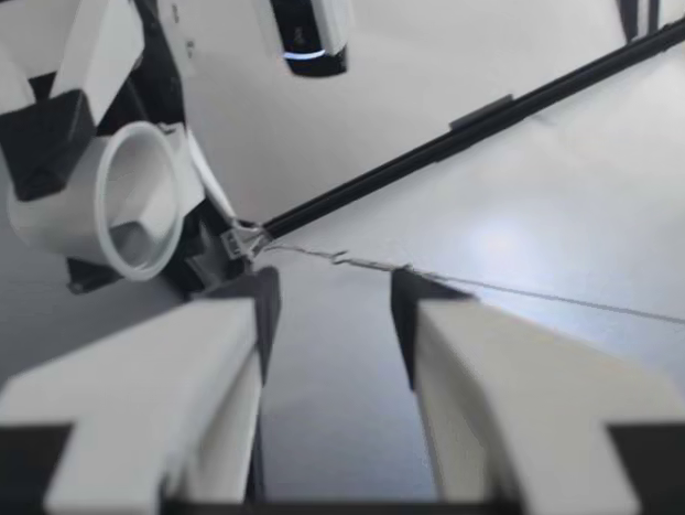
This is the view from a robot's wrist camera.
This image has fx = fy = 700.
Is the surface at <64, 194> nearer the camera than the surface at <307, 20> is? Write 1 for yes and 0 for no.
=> 1
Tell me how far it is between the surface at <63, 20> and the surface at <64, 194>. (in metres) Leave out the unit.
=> 0.054
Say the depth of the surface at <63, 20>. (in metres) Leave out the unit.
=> 0.170
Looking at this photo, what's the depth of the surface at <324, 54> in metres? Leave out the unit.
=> 0.272
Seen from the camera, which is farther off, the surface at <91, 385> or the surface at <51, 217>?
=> surface at <51, 217>
